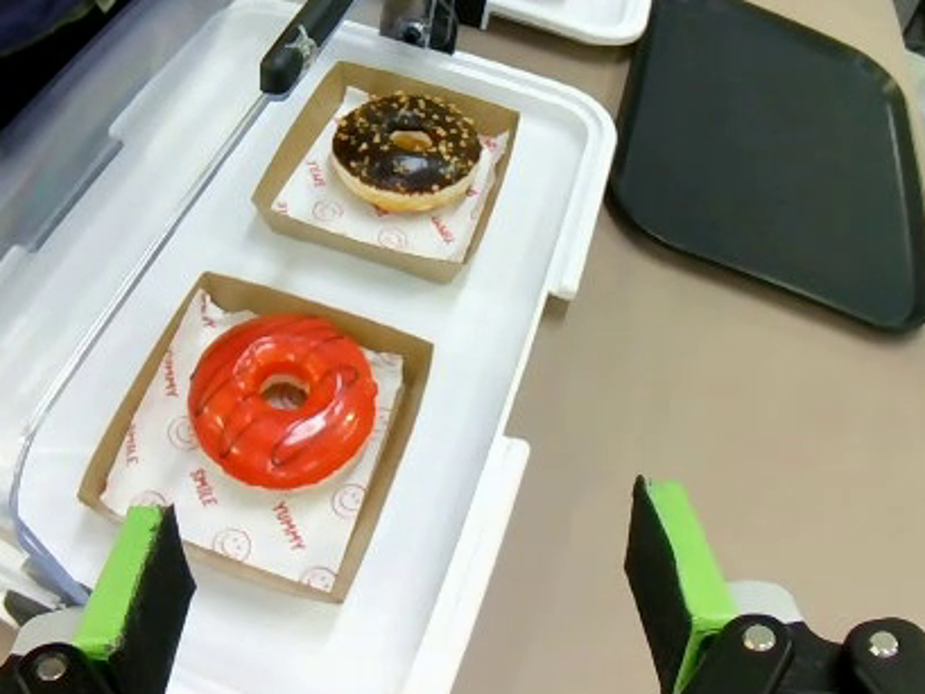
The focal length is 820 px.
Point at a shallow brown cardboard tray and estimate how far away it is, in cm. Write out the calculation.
Pixel: (491, 118)
Edges: (285, 137), (494, 201)
Size in pixels = √((494 - 285)² + (201 - 137)²) = 219 px
Physical size ≈ 13.8 cm
Depth = focal length · physical size / size in pixels = 820 · 13.8 / 219 = 51.7 cm
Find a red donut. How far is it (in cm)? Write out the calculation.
Pixel: (277, 444)
Edges: (219, 336), (345, 463)
Size in pixels = √((345 - 219)² + (463 - 336)²) = 179 px
Physical size ≈ 8.8 cm
Depth = focal length · physical size / size in pixels = 820 · 8.8 / 179 = 40.3 cm
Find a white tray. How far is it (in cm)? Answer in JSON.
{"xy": [335, 688], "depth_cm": 33.1}
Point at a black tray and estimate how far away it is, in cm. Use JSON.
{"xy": [763, 161], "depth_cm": 56.4}
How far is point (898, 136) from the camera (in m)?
0.601
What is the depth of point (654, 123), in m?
0.580
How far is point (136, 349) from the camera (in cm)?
43.6
